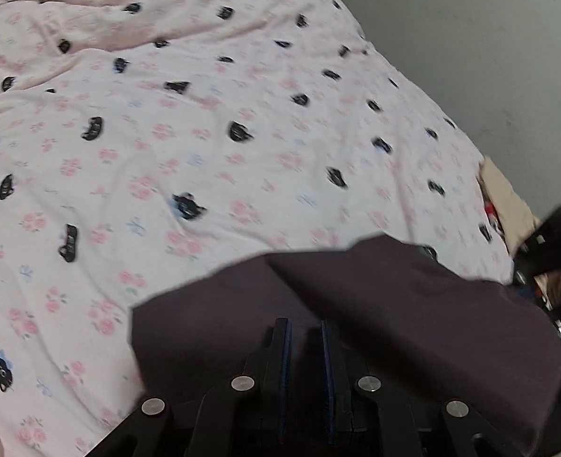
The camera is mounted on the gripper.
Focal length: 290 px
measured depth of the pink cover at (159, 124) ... 30 cm
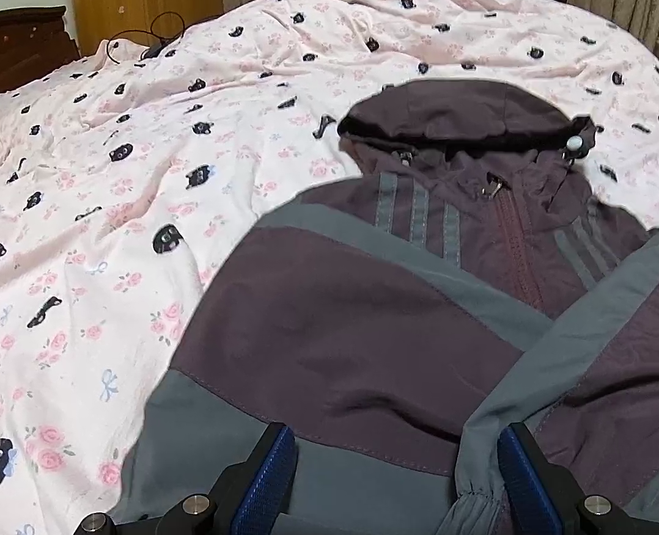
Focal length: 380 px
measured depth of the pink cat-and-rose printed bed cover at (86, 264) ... 24 cm
